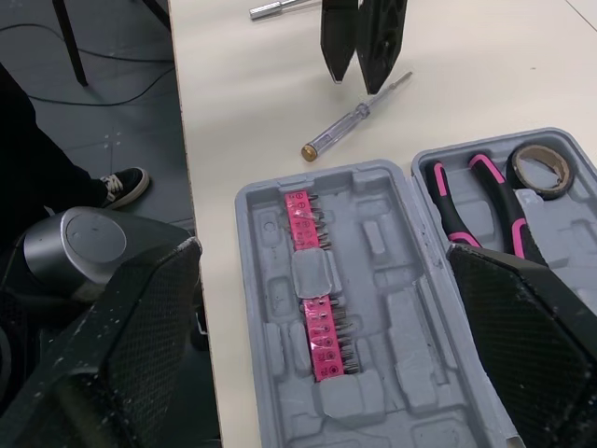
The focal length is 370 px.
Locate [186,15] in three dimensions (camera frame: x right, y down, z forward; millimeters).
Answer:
(-124, -229, 395)

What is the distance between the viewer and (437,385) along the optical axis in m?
0.200

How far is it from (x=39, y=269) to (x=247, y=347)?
0.229m

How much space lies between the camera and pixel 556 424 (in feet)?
0.206

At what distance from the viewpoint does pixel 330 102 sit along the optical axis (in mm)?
317

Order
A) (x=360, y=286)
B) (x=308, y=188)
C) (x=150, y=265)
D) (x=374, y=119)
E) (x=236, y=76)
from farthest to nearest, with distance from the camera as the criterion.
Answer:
(x=236, y=76) > (x=374, y=119) > (x=308, y=188) > (x=360, y=286) > (x=150, y=265)

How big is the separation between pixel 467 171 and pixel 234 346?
20.2 centimetres

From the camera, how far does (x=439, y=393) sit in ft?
0.651

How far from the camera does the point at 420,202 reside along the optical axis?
0.250 meters

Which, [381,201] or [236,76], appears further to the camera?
[236,76]

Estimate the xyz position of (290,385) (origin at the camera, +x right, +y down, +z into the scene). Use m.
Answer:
(-0.006, 0.091, 0.209)

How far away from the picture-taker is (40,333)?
0.279 metres

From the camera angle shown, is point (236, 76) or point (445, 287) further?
point (236, 76)

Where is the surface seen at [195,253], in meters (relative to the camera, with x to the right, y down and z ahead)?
(-0.029, 0.007, 0.100)

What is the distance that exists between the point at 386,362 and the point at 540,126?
0.739 feet

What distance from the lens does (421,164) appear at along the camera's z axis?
0.264 m

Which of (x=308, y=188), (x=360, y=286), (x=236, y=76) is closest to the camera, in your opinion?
(x=360, y=286)

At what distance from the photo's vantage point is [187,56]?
0.365m

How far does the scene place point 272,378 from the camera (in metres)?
0.211

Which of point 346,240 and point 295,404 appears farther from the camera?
point 346,240

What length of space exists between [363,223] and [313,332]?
0.270ft

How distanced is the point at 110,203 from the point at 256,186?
975 mm

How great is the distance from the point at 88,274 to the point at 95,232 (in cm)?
4.5
